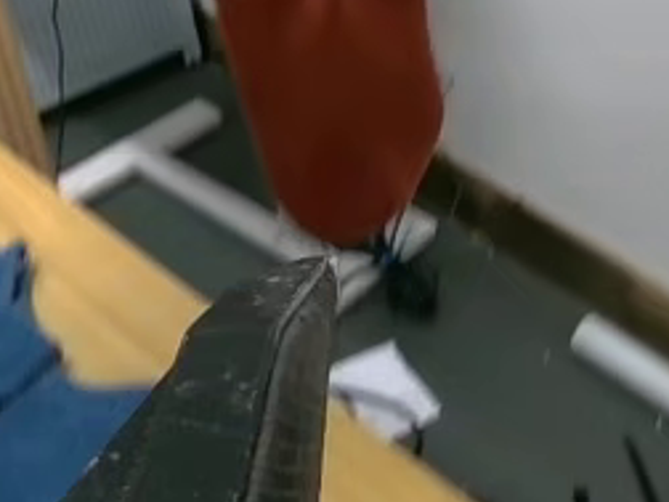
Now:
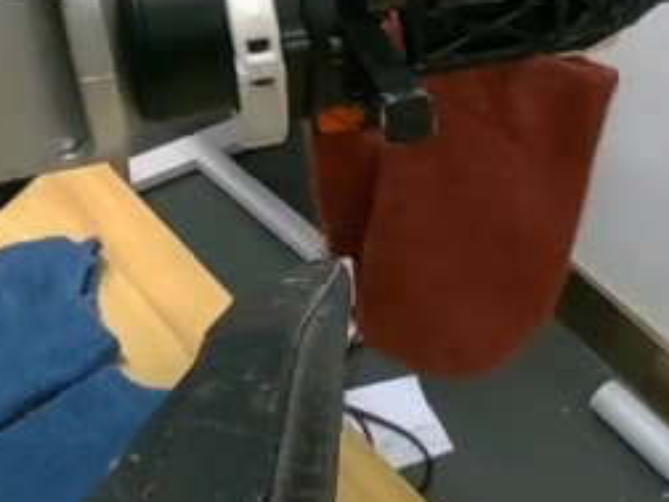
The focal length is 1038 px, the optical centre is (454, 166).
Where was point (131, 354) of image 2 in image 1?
[74, 356]
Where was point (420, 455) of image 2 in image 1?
[408, 424]
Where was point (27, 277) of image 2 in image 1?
out of view
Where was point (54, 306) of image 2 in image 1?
out of view
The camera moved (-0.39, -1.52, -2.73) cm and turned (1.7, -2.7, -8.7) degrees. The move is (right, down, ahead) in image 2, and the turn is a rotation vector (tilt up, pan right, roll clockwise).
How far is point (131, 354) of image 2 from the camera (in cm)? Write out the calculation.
In image 1: (74, 356)
Lens distortion: small
With the camera's turn undone = (74, 356) rotated by (-1.7, 2.7, 8.7) degrees = (100, 329)
Shift in x = 100 − 131 = -31 px
Pixels from centre = 100 − 454 = -354 px
Depth = (focal length × move right − pixels from centre × move ahead) / shift = (1038 × (-0.39) − (-354) × (-2.73)) / (-31) = (-404.82 − 966.42) / (-31) = -1371.24 / (-31) = 44.2 cm
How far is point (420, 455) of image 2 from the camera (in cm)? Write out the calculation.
In image 1: (408, 424)
Lens distortion: small
With the camera's turn undone = (408, 424) rotated by (-1.7, 2.7, 8.7) degrees = (416, 450)
Shift in y = 450 − 455 = -5 px, too small to triangulate
Depth by eye ≈ 112.5 cm
